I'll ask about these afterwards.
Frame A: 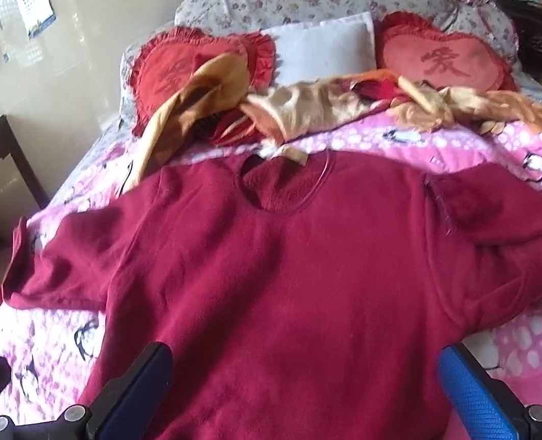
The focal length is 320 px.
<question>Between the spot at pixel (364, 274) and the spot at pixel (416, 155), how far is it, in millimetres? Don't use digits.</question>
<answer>one hundred seventy-seven millimetres</answer>
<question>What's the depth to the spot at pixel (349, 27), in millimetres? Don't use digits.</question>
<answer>seven hundred twenty-one millimetres</answer>
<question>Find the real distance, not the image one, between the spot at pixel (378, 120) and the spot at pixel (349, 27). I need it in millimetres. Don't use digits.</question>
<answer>four hundred ninety-one millimetres</answer>
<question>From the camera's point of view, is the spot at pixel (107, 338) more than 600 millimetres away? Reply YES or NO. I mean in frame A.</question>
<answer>NO</answer>
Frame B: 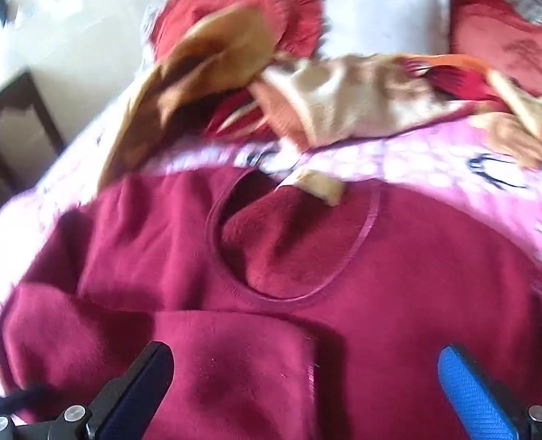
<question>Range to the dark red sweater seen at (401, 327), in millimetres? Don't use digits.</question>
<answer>one hundred forty-one millimetres</answer>
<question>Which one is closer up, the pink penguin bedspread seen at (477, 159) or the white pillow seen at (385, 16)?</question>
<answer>the pink penguin bedspread</answer>
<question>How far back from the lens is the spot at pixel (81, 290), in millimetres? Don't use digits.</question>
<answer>two hundred eleven millimetres</answer>
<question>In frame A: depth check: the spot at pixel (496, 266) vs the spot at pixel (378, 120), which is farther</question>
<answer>the spot at pixel (378, 120)</answer>
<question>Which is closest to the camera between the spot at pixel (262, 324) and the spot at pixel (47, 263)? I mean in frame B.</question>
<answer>the spot at pixel (262, 324)</answer>
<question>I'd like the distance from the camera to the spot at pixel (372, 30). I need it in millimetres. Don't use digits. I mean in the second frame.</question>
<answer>five hundred five millimetres</answer>
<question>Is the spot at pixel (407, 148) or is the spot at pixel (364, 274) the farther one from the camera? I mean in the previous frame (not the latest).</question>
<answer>the spot at pixel (407, 148)</answer>
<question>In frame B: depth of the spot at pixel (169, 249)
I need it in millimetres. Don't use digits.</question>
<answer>two hundred one millimetres</answer>
